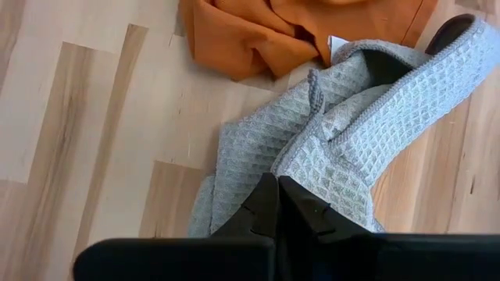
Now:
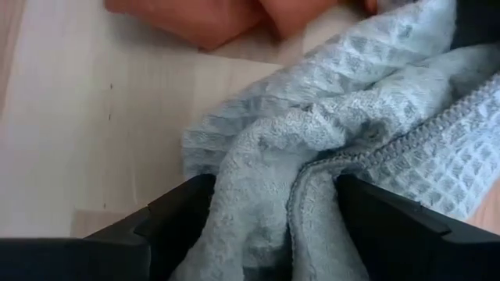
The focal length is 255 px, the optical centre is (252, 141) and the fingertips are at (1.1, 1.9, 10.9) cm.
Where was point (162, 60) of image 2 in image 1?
[211, 83]
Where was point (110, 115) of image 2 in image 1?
[179, 111]
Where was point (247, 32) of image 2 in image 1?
[258, 74]
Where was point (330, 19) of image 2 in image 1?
[303, 68]
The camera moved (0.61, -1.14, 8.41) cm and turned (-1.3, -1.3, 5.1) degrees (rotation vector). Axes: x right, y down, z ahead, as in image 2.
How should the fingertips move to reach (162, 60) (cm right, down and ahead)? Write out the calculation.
In image 1: (211, 83)
Lens distortion: small
Without the rotation = (211, 83) rotated by (1.3, 1.3, -5.1) degrees = (211, 81)
Parallax in x = 211 − 162 = 49 px
Pixels from centre = 211 − 252 = -41 px
Depth = (focal length × move right − pixels from centre × move ahead) / parallax = (255 × 0.61 − (-41) × 8.41) / 49 = (155.55 − (-344.81)) / 49 = 500.36 / 49 = 10.2 cm
Right of the camera = (x − centre x) × depth / focal length = (162 − 252) × 10.2 / 255 = -3.6 cm
Down from the camera = (y − centre y) × depth / focal length = (60 − 141) × 10.2 / 255 = -3.2 cm
From the fingertips = (right, down, depth) − fingertips = (-3.6, -3.2, 10.2) − (1.1, 1.9, 10.9) = (-4.7, -5.1, -0.7) cm
Is that point where the fingertips would close? no
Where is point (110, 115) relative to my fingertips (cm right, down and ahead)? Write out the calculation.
In image 1: (179, 111)
Lens distortion: small
Without the rotation = (179, 111) rotated by (1.3, 1.3, -5.1) degrees = (182, 112)
Parallax in x = 182 − 110 = 72 px
Pixels from centre = 182 − 252 = -70 px
Depth = (focal length × move right − pixels from centre × move ahead) / parallax = (255 × 0.61 − (-70) × 8.41) / 72 = (155.55 − (-588.7)) / 72 = 744.25 / 72 = 10.3 cm
Right of the camera = (x − centre x) × depth / focal length = (110 − 252) × 10.3 / 255 = -5.7 cm
Down from the camera = (y − centre y) × depth / focal length = (115 − 141) × 10.3 / 255 = -1.1 cm
From the fingertips = (right, down, depth) − fingertips = (-5.7, -1.1, 10.3) − (1.1, 1.9, 10.9) = (-6.8, -3.0, -0.6) cm
Is that point where the fingertips would close? no
